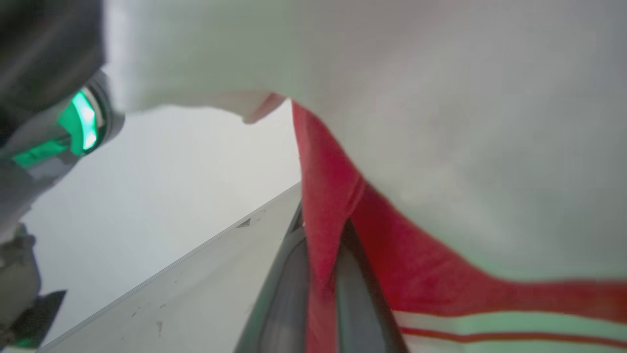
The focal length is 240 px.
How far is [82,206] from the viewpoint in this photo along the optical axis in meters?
0.476

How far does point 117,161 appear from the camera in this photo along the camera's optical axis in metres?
0.495

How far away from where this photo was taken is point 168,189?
55.3 cm

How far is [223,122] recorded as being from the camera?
1.919ft

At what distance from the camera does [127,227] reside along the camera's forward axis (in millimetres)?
524

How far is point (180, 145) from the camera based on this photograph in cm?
54.7

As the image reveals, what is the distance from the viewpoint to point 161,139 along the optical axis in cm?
52.7

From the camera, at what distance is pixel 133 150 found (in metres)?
0.507

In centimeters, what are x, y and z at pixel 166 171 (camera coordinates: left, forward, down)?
(33.1, 54.4, -1.0)

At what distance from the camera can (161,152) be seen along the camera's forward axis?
532mm

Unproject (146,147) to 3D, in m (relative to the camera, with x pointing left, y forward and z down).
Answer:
(0.360, 0.517, -0.061)
